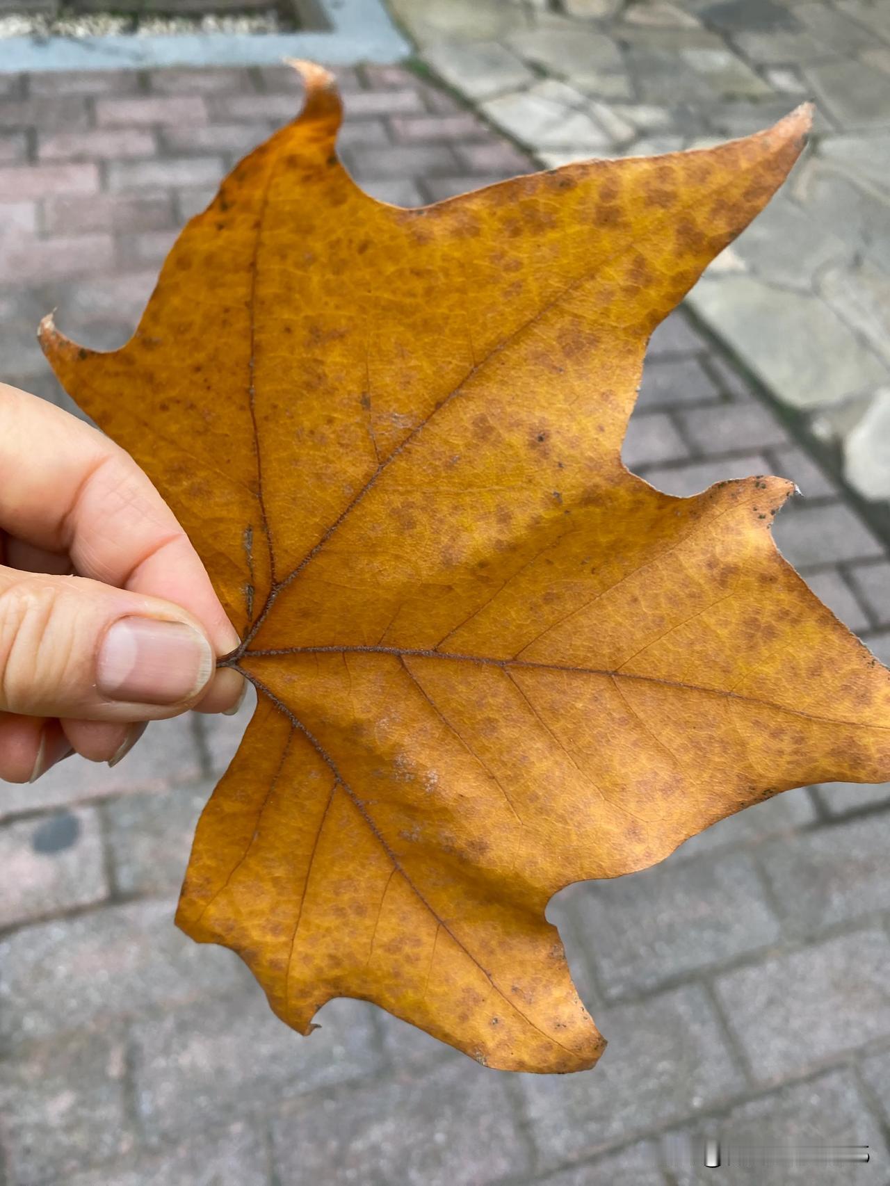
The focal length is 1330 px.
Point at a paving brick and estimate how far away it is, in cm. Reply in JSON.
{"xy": [241, 1059], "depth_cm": 105.9}
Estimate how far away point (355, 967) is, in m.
0.599
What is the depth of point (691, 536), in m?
0.552
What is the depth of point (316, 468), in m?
0.565
